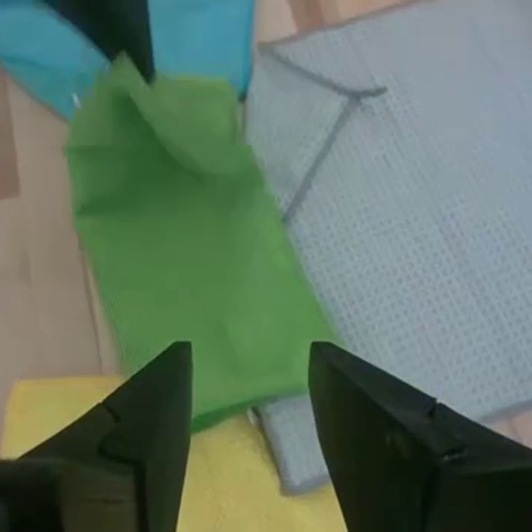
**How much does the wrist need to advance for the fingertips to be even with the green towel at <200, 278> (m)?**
Approximately 0.230 metres.

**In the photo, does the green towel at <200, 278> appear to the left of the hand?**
Yes.

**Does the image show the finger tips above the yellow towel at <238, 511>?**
Yes.

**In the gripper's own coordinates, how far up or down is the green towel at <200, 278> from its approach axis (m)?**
Down by 0.070 metres.

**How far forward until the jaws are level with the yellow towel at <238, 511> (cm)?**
Approximately 14.8 centimetres.

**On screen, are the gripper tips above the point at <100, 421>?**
Yes.

